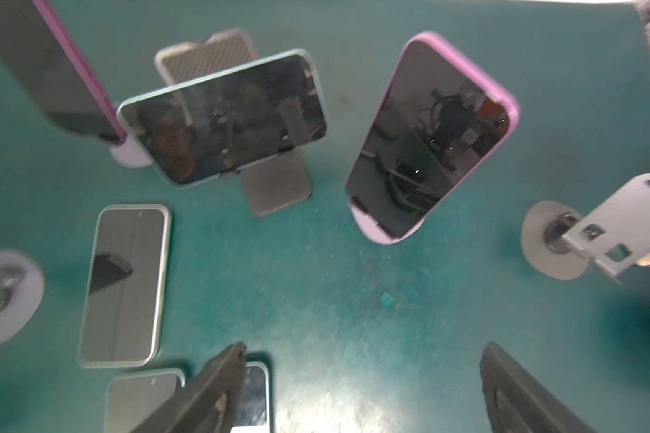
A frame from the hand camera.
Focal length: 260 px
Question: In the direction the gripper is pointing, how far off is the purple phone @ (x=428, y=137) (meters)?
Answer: 0.101 m

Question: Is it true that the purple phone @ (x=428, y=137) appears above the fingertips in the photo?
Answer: yes

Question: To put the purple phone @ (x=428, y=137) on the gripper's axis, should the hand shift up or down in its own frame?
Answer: up

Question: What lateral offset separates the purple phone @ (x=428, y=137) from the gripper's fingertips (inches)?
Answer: 1.7 in to the right

